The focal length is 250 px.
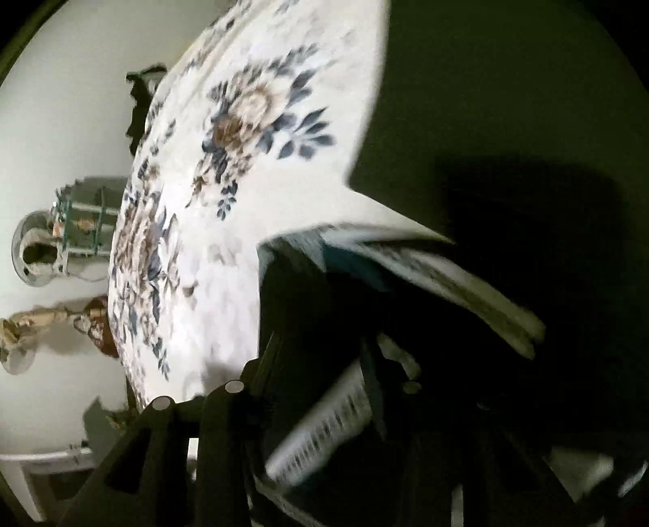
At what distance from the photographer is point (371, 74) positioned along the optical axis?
5.52 inches

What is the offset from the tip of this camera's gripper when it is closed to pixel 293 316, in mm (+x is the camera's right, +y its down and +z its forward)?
(-19, -11, 23)

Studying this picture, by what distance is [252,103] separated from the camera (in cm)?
19.9

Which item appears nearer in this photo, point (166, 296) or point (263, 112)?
point (263, 112)

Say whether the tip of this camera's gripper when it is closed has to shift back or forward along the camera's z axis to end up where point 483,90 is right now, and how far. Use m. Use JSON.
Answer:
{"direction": "back", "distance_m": 0.029}

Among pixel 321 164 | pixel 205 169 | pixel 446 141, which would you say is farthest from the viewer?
pixel 205 169

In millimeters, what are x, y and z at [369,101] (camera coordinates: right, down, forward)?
(33, -122, 142)

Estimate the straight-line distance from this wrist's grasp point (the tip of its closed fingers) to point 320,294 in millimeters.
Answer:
29

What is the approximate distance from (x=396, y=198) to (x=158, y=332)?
0.329 metres

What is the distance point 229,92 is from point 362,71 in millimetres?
176

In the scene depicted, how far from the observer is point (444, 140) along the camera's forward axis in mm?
118

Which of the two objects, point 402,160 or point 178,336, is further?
point 178,336

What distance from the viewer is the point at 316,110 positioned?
0.162m

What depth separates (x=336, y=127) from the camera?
0.504 ft

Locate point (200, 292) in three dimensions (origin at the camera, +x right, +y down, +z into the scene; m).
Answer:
(-0.117, 0.017, 0.220)

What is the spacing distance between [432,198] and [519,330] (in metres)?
0.085

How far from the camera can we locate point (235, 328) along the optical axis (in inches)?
7.62

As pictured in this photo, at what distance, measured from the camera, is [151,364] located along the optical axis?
0.995 feet

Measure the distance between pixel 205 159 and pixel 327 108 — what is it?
154 mm

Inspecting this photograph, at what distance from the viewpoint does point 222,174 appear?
213 millimetres

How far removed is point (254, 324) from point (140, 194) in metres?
0.389

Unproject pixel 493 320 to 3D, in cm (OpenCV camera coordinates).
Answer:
(8.5, 2.3, 10.1)

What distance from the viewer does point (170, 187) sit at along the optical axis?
277 millimetres

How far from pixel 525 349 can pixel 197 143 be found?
0.359m

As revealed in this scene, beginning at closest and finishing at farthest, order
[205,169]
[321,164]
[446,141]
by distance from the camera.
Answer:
[446,141]
[321,164]
[205,169]

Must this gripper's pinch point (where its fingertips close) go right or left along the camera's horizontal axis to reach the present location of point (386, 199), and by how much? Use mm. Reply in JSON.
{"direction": "right", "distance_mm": 36}

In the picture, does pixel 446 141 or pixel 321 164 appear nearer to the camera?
pixel 446 141
